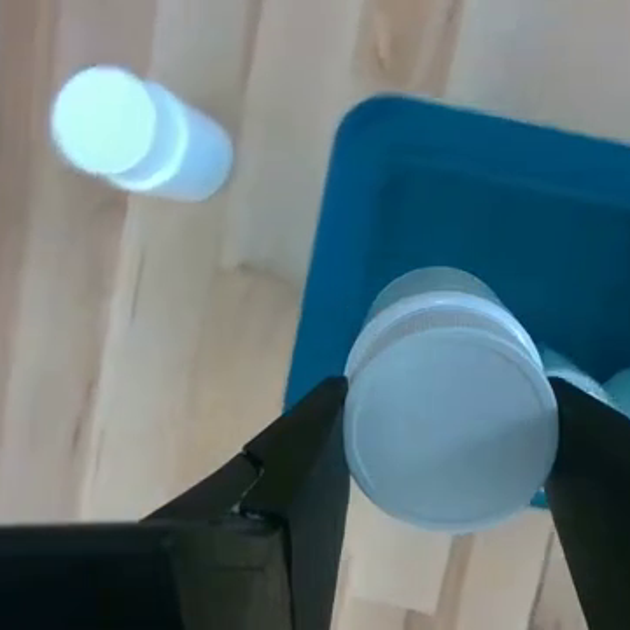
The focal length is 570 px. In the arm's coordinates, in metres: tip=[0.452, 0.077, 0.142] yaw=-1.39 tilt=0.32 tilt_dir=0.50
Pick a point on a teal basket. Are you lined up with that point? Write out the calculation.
Teal basket: at (613, 228)
Where the gripper would land: (456, 410)
Gap right in the picture ≈ 0.067 m
Gap up in the picture ≈ 0.049 m
Picture right, in the arm's axes = (cos(yaw), sin(yaw)) = (cos(-1.39), sin(-1.39)) = (0.180, -0.984)
Picture up, in the arm's axes = (-sin(yaw), cos(yaw)) = (0.984, 0.180)
Move = gap right · picture right + gap up · picture up = 0.067 · (0.180, -0.984) + 0.049 · (0.984, 0.180) = (0.060, -0.057) m
New position = tip + move = (0.452, 0.077) + (0.060, -0.057) = (0.512, 0.020) m
Distance to move = √(0.060² + (-0.057)²) = 0.083 m
Lined up (within 0.02 m)? 0.083 ≥ 0.02, so no
